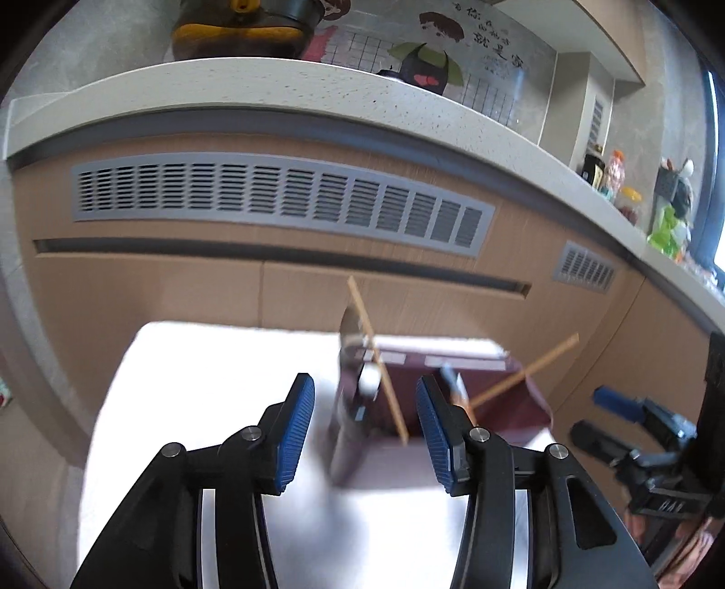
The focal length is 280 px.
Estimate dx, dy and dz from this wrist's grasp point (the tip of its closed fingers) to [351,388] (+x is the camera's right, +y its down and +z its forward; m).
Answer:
(-0.008, 0.022, 0.058)

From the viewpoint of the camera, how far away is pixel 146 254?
0.281 metres

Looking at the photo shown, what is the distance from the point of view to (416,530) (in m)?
0.187

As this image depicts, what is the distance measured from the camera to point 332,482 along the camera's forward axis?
0.688 ft

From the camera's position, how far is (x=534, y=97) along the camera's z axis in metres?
0.695

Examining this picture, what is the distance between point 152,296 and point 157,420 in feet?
0.612

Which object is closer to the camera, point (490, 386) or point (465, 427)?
point (465, 427)

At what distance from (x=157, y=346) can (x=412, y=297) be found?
1.172ft

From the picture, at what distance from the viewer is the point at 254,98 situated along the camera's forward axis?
19.6 cm

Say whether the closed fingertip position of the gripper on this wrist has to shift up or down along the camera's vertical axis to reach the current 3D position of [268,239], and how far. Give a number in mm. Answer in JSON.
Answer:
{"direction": "up", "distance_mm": 113}

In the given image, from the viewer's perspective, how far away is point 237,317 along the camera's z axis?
14.04 inches

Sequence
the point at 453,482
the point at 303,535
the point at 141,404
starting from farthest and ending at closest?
1. the point at 141,404
2. the point at 303,535
3. the point at 453,482

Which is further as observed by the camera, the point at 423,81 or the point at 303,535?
the point at 423,81

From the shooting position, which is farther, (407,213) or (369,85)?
(407,213)

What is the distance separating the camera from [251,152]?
0.247 meters

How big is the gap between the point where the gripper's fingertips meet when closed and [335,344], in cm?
25.3

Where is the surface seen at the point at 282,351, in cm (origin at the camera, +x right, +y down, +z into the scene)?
(-10.3, 5.7, 34.2)

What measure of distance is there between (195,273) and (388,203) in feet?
0.844

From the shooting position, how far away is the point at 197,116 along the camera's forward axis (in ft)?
0.678

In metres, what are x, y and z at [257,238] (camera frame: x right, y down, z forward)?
(-0.125, -0.080, 0.303)

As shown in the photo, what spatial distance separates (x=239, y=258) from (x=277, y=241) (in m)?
0.057

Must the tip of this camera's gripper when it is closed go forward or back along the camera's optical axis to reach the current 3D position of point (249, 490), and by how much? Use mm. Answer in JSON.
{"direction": "back", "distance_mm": 77}

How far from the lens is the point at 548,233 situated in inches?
14.99

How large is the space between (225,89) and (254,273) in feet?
0.731

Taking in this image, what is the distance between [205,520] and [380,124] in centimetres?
40.2

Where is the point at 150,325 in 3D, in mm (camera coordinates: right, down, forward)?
(-293, 27, 301)

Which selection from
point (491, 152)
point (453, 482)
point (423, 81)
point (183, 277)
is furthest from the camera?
point (423, 81)
